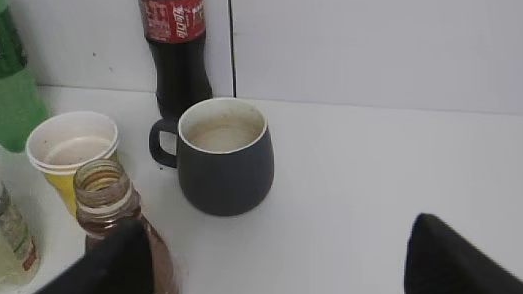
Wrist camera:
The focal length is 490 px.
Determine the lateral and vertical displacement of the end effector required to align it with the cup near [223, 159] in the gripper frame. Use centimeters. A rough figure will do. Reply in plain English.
Move the gripper 4cm left and 10cm down.
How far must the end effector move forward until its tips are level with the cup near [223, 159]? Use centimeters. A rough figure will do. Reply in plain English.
Approximately 26cm.
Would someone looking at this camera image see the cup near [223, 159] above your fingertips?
Yes.
